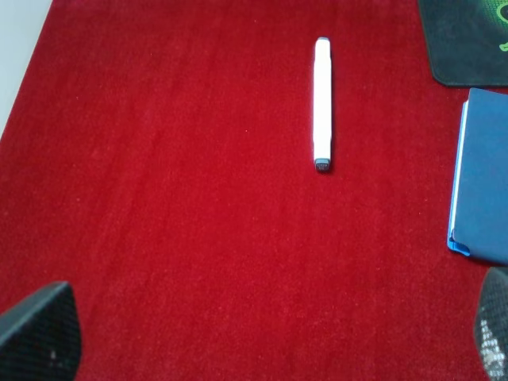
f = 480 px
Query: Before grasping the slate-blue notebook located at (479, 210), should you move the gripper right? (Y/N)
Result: Y
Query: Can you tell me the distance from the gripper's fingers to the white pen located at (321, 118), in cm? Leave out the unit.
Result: 31.2
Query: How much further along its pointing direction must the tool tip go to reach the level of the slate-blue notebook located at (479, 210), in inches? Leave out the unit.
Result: 9.2
